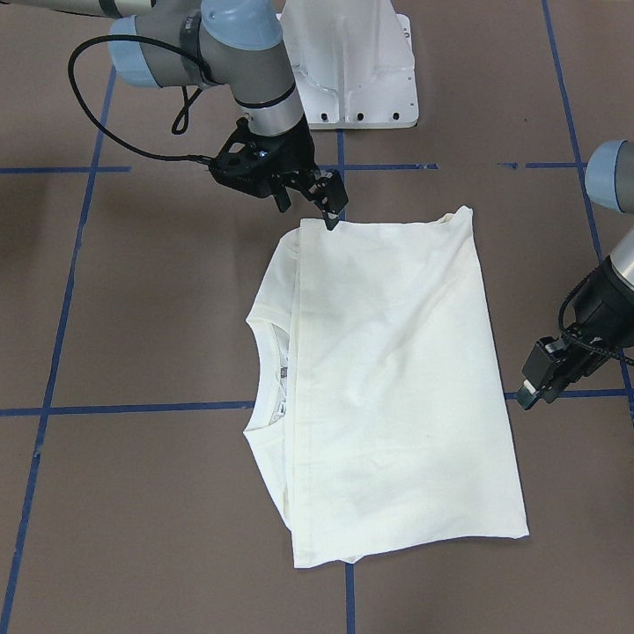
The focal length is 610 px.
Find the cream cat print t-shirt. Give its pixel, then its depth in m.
(380, 418), 0.815 m
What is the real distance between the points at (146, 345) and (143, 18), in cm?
41.7
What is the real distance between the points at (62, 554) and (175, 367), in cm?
26.3
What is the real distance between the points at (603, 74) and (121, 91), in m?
0.854
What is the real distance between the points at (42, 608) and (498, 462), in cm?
57.5
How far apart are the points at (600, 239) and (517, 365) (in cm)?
26.4
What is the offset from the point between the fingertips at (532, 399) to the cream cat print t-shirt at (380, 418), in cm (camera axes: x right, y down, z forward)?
-17.0, 4.3, 13.7
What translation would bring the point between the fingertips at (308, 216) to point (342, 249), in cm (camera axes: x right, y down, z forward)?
4.7, 4.6, 2.7
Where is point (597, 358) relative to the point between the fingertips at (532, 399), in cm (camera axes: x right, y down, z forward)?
5.3, -4.9, -5.6
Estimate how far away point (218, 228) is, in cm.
93.9
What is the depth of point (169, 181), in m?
0.972
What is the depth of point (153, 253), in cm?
91.9
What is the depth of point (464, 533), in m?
0.760
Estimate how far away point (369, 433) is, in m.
0.805
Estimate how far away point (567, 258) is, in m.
0.953
